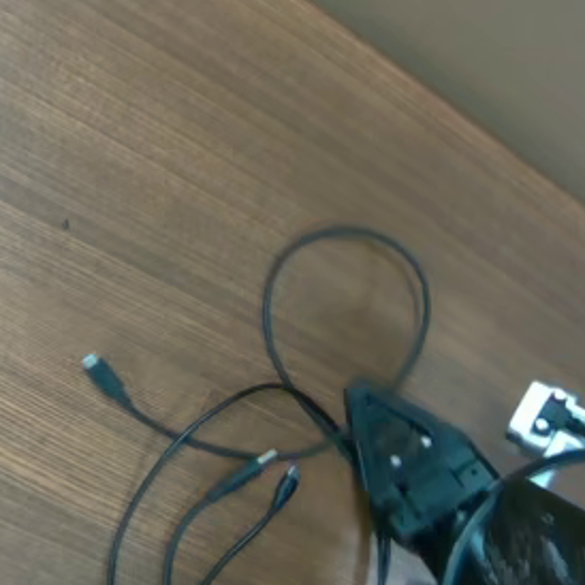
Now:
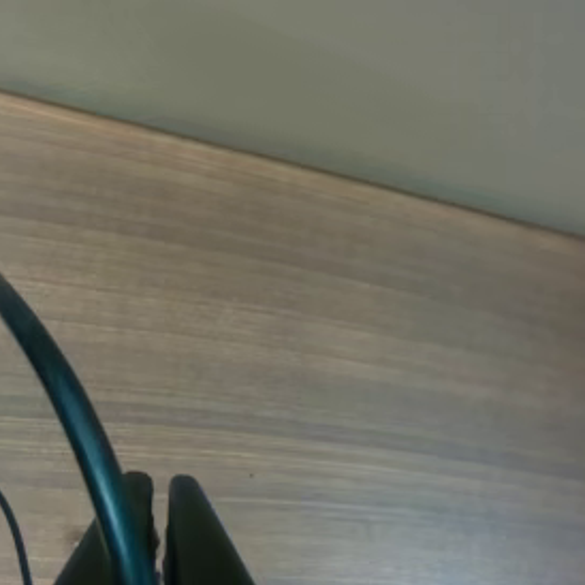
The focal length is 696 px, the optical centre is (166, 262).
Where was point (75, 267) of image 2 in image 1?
[231, 141]
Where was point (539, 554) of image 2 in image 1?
out of view
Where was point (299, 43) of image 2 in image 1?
out of view
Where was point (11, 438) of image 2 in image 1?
[111, 280]
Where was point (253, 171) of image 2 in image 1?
[439, 117]
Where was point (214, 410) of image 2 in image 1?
[311, 336]
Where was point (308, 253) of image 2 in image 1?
[462, 222]
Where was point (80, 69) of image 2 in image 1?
out of view
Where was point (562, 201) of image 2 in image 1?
out of view
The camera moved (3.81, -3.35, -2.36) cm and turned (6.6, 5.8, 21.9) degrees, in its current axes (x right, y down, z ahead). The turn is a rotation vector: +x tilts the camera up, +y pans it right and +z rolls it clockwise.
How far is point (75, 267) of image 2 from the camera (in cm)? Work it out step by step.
Match in image 1: (231, 141)
Lens distortion: small
Without the rotation = (231, 141) rotated by (-6.6, -5.8, -21.9) degrees = (128, 219)
Disparity in x = 128 - 75 = 53 px
Pixels from centre = 128 - 166 = -38 px
Depth = (focal length × move right - pixels from centre × move ahead) / disparity = (696 × 3.81 - (-38) × (-2.36)) / 53 = (2651.76 - 89.68) / 53 = 2562.08 / 53 = 48.3 cm
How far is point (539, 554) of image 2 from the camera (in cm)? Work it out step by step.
Match in image 1: out of view, so can't triangulate
Depth by eye ≈ 51.8 cm
